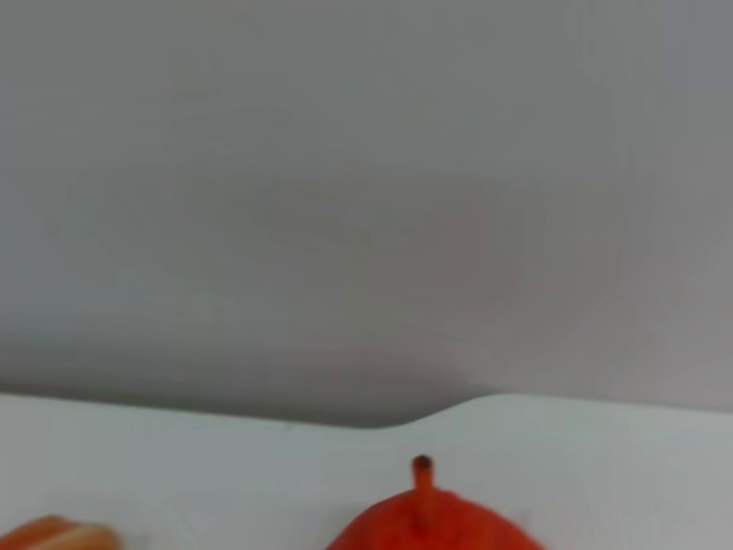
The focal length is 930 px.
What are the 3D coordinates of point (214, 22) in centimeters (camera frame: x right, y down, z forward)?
(-4.6, -7.7, 28.4)

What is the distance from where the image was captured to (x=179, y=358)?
0.413m

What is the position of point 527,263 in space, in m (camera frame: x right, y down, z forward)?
(0.058, -0.004, 0.335)

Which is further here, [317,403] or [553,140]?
[317,403]

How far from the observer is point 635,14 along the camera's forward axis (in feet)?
0.854

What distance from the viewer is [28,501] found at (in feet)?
1.249

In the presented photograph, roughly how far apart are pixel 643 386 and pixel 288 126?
17.8 centimetres

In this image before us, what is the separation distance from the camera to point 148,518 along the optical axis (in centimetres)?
36.6

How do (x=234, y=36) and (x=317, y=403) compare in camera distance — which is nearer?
(x=234, y=36)

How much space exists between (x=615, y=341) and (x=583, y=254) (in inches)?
1.92

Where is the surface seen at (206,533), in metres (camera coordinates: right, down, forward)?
(-0.060, 0.098, 0.357)

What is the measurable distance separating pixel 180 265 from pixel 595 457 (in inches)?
7.00

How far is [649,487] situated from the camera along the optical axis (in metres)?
0.347

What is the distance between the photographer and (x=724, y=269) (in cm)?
32.3

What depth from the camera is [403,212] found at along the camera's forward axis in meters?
0.327

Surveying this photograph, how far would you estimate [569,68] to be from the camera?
0.276 meters

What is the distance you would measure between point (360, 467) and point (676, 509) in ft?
0.391

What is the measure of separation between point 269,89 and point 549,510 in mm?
182

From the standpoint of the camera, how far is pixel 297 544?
0.347 meters

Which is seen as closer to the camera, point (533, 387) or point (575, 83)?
point (575, 83)

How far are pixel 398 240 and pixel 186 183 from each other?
0.079 metres
